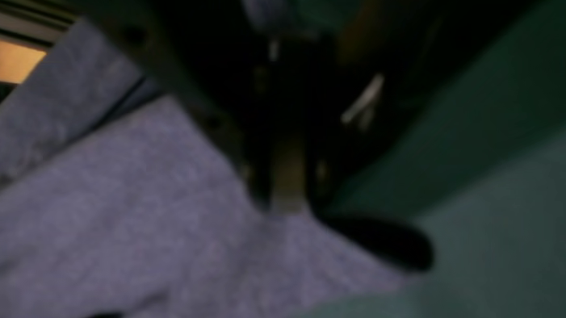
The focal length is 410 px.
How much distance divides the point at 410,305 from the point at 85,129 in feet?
0.918

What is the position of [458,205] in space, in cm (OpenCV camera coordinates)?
(8.8, 2.4, 20.7)

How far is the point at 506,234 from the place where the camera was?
0.196 m

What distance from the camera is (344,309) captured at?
9.19 inches

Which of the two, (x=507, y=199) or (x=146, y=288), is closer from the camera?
(x=507, y=199)

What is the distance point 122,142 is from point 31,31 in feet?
0.833

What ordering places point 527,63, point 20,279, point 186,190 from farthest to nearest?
point 20,279, point 186,190, point 527,63

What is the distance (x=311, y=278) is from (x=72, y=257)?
202mm

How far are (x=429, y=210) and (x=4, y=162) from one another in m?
0.377

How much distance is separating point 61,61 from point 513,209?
1.166 feet

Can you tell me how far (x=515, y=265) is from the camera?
194 millimetres

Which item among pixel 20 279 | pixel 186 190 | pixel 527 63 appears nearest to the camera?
pixel 527 63

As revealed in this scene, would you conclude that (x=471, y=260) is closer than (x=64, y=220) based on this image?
Yes

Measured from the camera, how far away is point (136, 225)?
302 millimetres

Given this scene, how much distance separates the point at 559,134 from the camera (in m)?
0.188

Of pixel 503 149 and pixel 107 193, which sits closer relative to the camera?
pixel 503 149

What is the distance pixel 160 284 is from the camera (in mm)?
290

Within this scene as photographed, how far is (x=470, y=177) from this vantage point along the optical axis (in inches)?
8.06

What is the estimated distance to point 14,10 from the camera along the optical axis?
0.436m

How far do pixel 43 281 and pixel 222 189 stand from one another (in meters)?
0.186

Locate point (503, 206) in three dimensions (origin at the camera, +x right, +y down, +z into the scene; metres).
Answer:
(0.104, 0.023, 0.197)

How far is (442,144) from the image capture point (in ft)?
0.696

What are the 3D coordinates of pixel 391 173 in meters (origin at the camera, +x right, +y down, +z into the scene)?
(0.060, 0.009, 0.225)
